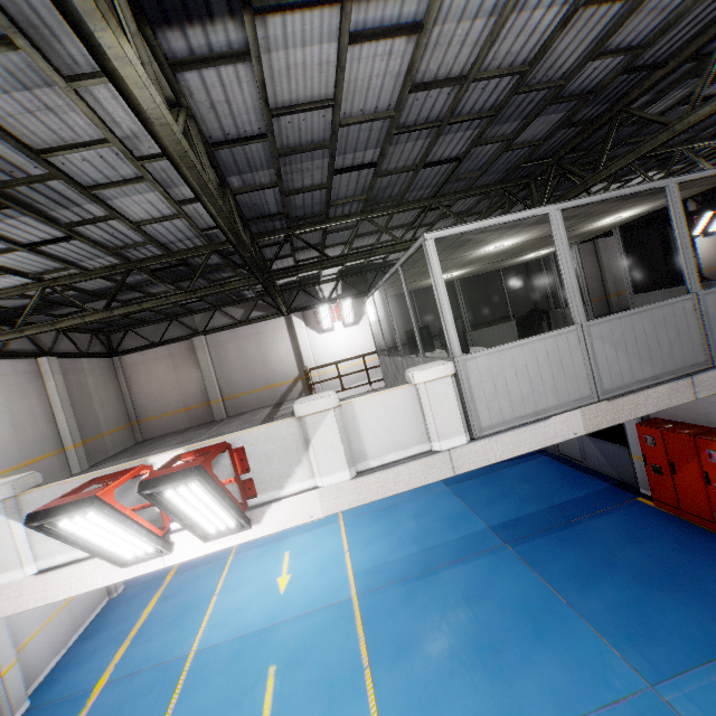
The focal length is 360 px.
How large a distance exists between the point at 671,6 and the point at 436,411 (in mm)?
6134

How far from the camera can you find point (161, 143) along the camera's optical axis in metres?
3.04

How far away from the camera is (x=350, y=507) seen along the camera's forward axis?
489 cm

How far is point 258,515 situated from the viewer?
473 cm

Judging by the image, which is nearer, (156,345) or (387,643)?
(387,643)

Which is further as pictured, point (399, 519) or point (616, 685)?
point (399, 519)

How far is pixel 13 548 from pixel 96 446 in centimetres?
1002

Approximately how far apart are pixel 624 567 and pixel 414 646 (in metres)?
4.69

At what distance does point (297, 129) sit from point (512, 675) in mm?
9269

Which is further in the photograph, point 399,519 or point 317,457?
point 399,519

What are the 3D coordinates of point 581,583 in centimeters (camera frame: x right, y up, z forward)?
(461, -466, 739)

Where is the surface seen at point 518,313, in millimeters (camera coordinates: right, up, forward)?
(7981, 2197, 17797)

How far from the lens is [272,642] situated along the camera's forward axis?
26.1 ft

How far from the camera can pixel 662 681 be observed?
5277 millimetres

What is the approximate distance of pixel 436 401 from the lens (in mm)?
4992

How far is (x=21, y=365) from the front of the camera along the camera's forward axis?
414 inches

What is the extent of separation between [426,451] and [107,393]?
14396 millimetres

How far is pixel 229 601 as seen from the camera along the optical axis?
32.2ft

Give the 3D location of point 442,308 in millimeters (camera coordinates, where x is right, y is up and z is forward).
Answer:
(1197, 706, 5074)

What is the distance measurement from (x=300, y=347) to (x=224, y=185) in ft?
35.1

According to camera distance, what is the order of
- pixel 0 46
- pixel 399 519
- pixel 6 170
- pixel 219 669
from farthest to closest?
pixel 399 519 > pixel 219 669 > pixel 6 170 > pixel 0 46

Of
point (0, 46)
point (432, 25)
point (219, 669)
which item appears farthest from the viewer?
point (219, 669)

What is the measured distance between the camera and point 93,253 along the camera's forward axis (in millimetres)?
7535
